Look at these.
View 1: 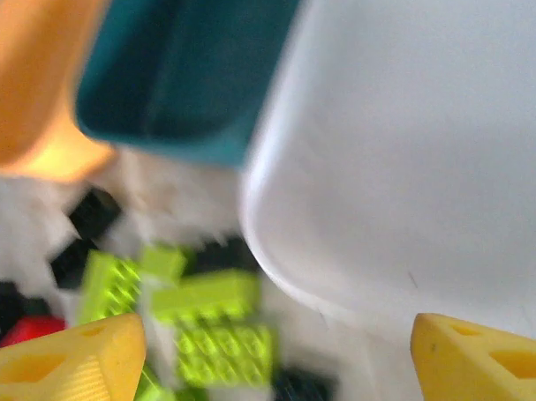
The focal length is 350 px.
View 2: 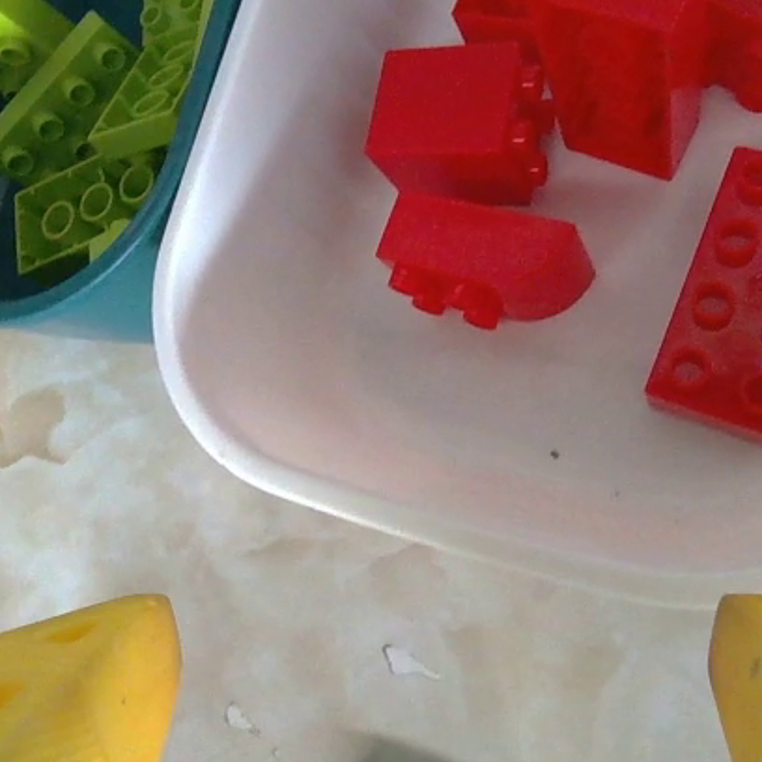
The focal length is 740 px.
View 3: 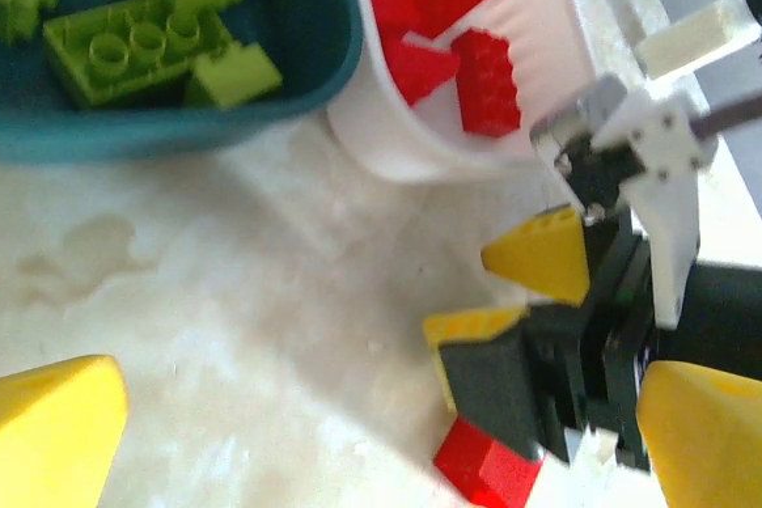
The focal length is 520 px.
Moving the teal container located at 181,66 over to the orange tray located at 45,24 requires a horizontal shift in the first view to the left.
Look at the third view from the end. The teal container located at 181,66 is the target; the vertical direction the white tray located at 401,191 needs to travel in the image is up.
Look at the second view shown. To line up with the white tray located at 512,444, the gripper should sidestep right.
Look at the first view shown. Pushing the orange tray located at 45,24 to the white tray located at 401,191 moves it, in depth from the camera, closer
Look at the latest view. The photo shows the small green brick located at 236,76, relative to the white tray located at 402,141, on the left.
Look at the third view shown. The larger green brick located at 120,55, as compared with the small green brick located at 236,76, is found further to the left in the image.
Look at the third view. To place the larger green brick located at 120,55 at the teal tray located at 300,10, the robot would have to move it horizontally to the right in the image.
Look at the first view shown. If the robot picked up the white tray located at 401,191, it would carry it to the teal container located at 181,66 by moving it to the left in the frame.
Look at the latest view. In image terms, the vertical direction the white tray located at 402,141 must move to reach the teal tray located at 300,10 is up.
